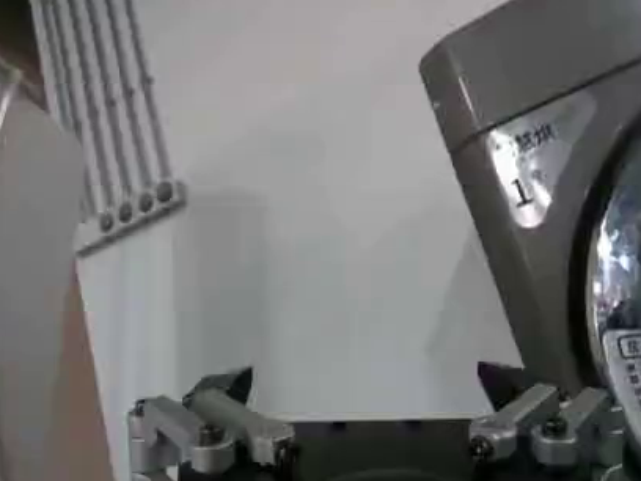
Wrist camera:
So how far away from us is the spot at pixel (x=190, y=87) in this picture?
Approximately 179 cm.
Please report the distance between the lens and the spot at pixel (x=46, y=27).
Approximately 218 cm.
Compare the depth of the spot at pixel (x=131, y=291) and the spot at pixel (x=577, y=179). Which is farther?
The spot at pixel (x=131, y=291).
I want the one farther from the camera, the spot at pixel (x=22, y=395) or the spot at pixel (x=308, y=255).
The spot at pixel (x=308, y=255).
